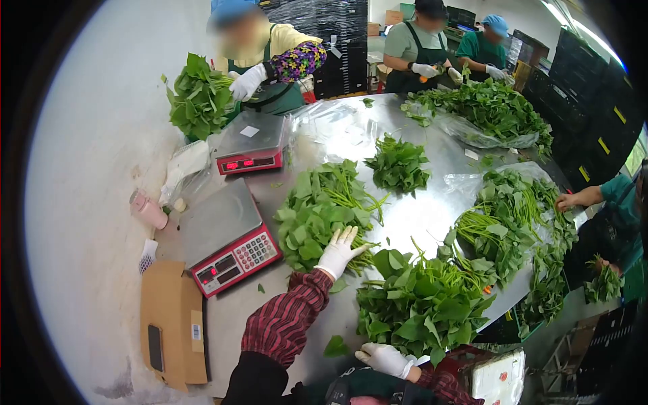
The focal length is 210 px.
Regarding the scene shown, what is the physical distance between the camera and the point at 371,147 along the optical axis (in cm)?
87.0

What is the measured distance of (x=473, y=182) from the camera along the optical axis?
76.1 cm

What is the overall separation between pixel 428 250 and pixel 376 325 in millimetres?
318

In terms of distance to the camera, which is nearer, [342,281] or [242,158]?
[342,281]

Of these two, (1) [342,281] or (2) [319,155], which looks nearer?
(1) [342,281]

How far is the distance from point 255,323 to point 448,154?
3.334 ft

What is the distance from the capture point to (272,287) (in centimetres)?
57.4

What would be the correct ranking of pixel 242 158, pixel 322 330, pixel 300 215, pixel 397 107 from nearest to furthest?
1. pixel 300 215
2. pixel 322 330
3. pixel 242 158
4. pixel 397 107

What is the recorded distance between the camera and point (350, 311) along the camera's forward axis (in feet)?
1.787

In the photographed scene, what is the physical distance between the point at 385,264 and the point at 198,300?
1.980 feet

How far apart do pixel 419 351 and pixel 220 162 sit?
96.3 cm

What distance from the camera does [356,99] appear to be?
3.588 ft

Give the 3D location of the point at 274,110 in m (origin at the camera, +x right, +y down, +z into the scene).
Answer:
(-0.368, -0.556, 0.986)

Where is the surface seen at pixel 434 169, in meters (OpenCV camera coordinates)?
(0.397, -0.189, 0.825)

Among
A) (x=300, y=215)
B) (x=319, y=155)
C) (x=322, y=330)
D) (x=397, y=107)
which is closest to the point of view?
(x=300, y=215)

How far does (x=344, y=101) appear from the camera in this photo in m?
1.091

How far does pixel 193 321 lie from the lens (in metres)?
0.465

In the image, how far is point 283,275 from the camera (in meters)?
0.595

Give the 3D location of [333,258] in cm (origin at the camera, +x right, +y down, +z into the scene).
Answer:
(-2.3, 11.2, 50.4)

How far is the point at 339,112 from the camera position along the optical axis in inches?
40.28

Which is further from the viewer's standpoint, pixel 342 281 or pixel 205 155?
pixel 205 155

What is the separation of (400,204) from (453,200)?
0.729 ft

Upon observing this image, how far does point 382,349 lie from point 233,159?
83.3cm
